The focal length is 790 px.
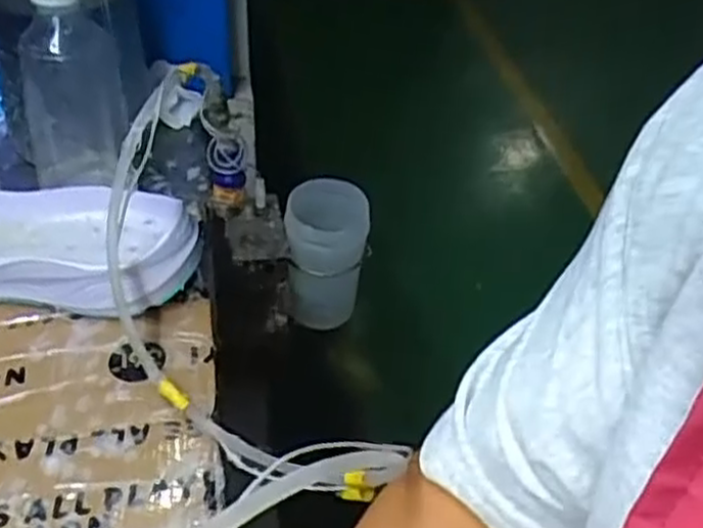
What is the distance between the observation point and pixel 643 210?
0.739 feet

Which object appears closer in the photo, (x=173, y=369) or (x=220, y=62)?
(x=173, y=369)

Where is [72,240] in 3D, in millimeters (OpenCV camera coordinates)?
(-191, -16, 536)

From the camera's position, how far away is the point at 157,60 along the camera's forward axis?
720 millimetres

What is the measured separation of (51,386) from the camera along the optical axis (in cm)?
46.7

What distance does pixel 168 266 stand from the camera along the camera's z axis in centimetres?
50.1

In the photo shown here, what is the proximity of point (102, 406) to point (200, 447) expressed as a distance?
0.216ft

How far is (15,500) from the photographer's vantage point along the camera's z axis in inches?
16.10

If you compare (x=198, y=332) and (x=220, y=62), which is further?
(x=220, y=62)

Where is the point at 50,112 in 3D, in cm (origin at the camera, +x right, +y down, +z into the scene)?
(-20.5, -10.3, 53.0)

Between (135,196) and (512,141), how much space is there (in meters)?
2.002

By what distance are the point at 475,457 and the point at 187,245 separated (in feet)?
0.891

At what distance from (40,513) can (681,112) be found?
1.162ft

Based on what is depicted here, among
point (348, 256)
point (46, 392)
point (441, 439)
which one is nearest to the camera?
point (441, 439)

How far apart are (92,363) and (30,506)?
97 mm

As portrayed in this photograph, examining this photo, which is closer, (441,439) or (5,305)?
(441,439)

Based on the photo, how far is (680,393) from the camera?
0.656ft

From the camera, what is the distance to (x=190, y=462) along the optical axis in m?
0.435

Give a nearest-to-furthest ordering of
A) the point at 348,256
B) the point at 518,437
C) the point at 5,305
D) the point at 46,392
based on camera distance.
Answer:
1. the point at 518,437
2. the point at 46,392
3. the point at 5,305
4. the point at 348,256

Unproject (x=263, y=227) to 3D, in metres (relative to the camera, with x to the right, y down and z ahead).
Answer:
(-0.080, -0.033, 0.708)

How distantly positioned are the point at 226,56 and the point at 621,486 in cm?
61.8

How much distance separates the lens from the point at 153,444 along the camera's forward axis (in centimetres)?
44.2

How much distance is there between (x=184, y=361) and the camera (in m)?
0.487
